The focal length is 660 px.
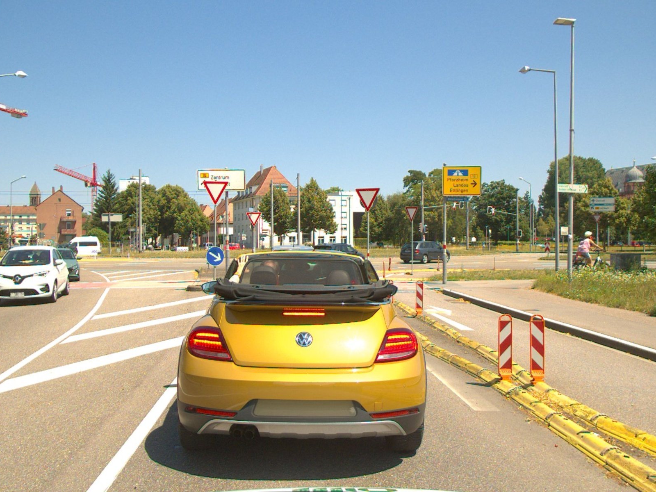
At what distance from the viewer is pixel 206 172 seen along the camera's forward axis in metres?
25.2

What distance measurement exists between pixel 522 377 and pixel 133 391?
4.28 m

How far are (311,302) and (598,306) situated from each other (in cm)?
1227

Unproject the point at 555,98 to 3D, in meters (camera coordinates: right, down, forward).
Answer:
(11.30, -7.01, 33.22)

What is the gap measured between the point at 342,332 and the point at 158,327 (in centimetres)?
835

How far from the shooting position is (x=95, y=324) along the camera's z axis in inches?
511

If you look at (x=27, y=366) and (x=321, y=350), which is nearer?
(x=321, y=350)

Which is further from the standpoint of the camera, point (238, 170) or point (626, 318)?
point (238, 170)

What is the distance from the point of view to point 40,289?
59.8 feet

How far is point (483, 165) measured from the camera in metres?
25.8

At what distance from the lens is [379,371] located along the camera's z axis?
4.29 metres

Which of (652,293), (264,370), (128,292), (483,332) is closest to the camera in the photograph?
(264,370)

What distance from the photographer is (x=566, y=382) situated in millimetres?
7634

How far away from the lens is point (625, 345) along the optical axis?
10.3 m

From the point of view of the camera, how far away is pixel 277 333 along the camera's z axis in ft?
14.6

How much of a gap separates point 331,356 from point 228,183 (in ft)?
57.0

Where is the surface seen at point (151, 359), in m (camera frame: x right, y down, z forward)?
(-2.34, 1.43, 8.69)

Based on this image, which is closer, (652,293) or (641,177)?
(652,293)

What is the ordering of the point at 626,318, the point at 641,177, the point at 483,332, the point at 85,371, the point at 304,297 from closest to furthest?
1. the point at 304,297
2. the point at 85,371
3. the point at 483,332
4. the point at 626,318
5. the point at 641,177

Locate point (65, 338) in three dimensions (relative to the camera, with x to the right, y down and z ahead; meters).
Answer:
(-4.44, 1.48, 11.09)

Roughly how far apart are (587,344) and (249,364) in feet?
25.9

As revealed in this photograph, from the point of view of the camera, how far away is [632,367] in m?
8.62

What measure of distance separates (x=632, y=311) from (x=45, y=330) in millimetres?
11765
